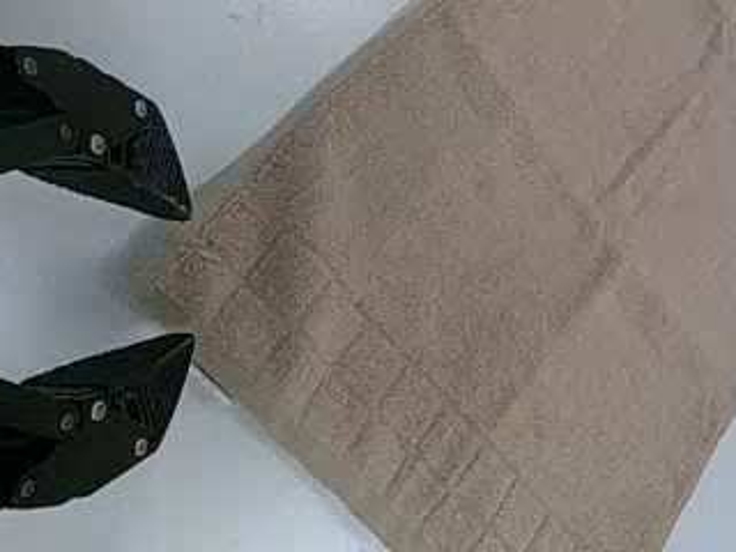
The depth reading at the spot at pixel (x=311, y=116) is 23.7cm.
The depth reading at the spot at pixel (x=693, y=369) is 32.9cm.
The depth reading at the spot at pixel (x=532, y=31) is 29.1cm.
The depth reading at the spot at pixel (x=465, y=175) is 26.8cm.
